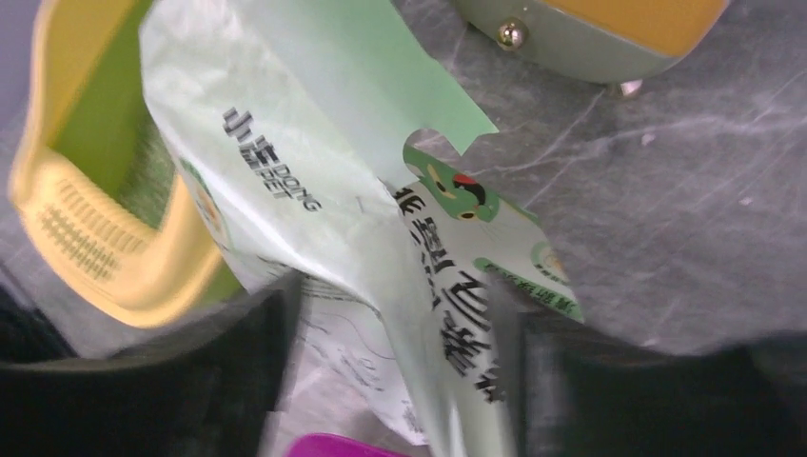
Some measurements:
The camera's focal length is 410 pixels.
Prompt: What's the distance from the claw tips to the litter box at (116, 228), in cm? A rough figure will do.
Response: 32

